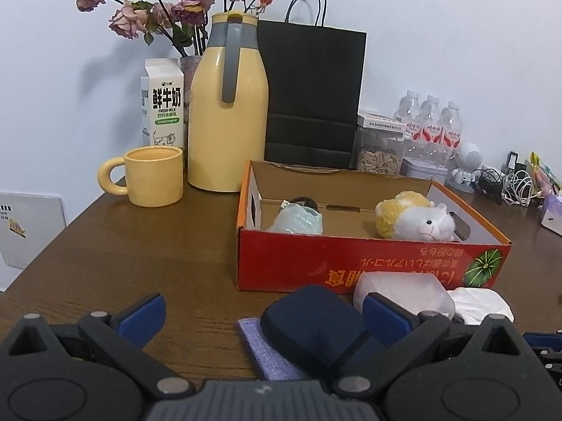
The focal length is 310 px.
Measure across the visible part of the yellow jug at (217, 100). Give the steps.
Physical size ≈ 13.2 cm
Opposite edges: (189, 99), (268, 103)
Apparent size = sqrt((268 - 189)^2 + (103 - 99)^2) = 79 px
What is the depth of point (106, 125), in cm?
72.9
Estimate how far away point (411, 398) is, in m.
0.05
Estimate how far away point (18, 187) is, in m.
0.81
